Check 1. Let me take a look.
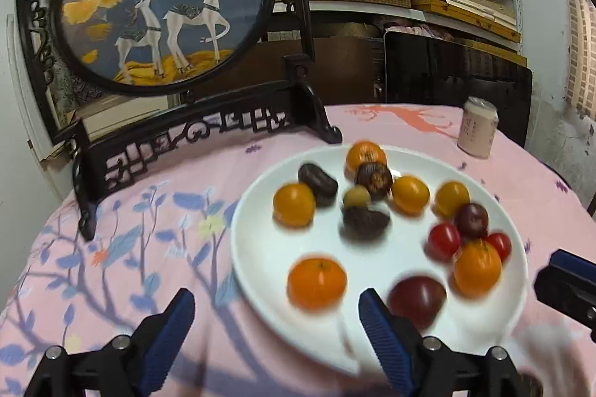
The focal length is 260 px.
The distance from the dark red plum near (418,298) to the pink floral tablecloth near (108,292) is 10.0 in.
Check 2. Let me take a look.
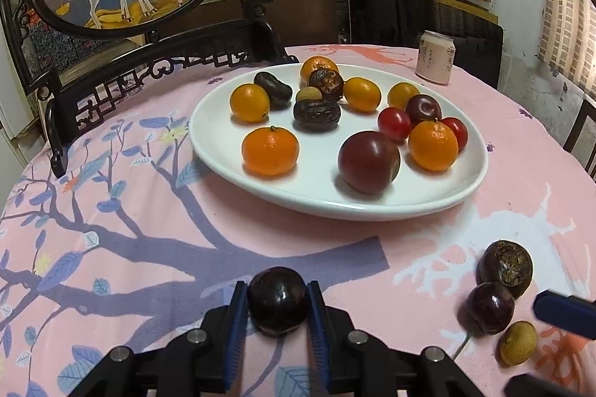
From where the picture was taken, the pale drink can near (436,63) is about 12.0 in away.
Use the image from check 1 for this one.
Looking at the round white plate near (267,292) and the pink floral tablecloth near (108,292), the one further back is the pink floral tablecloth.
